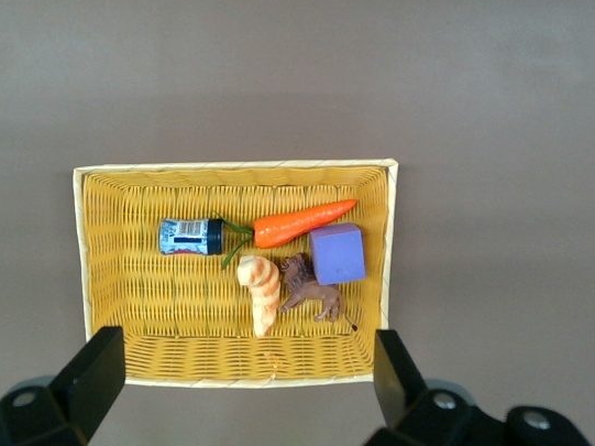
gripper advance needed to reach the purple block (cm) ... 36.4
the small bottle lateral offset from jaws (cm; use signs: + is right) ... -8.9
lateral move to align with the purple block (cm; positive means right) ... 8.3
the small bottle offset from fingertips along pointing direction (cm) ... 36.8
